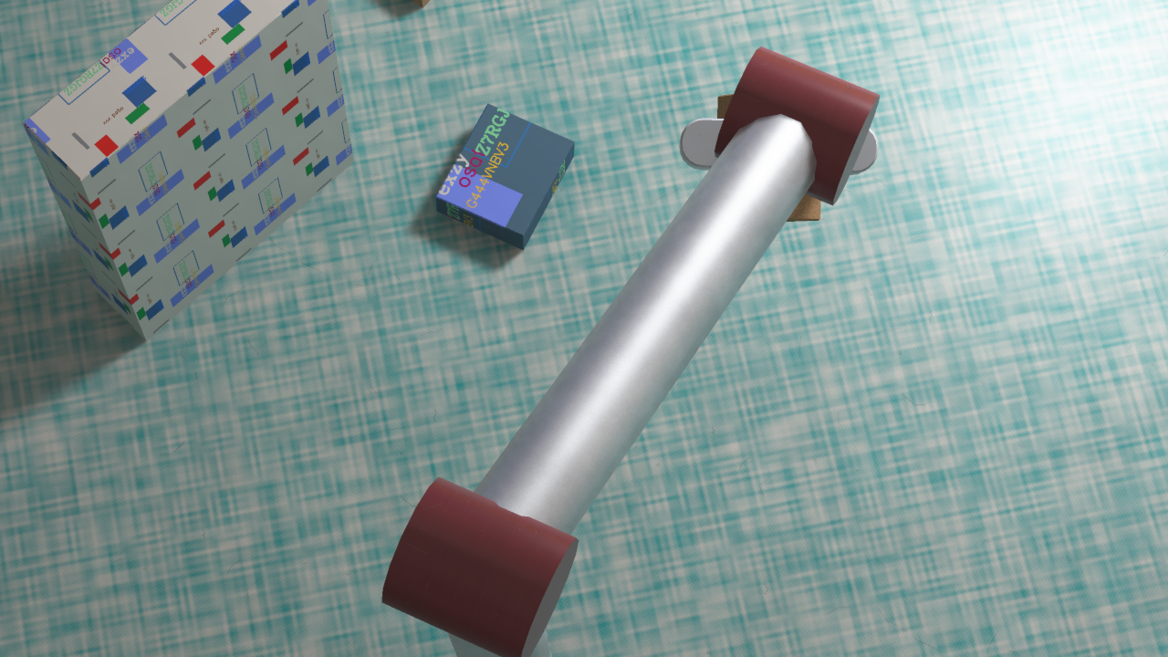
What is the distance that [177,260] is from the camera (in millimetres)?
1718

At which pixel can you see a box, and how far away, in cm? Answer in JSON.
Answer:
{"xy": [505, 176], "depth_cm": 180.1}

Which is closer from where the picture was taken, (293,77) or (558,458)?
(558,458)

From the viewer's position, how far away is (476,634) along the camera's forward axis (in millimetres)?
1041

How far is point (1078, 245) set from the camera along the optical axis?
181.7 centimetres

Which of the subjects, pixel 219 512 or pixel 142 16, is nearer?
pixel 219 512

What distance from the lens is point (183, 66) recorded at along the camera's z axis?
1.55 m

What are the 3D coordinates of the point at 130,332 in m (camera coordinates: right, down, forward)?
(-0.324, 0.003, 1.780)

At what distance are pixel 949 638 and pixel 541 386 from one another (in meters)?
0.33

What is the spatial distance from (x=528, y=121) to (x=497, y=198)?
6.5cm

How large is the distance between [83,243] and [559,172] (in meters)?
0.35

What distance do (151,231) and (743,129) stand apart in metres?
0.56

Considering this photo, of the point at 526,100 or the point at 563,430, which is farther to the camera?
the point at 526,100

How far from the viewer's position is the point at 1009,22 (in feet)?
6.18

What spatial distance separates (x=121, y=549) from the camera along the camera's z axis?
1.72 m

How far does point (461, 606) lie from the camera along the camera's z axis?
1.03 m

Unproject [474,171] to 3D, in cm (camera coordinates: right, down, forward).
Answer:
(-7.9, -11.4, 180.2)

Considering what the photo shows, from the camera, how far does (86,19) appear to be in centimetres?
187.2
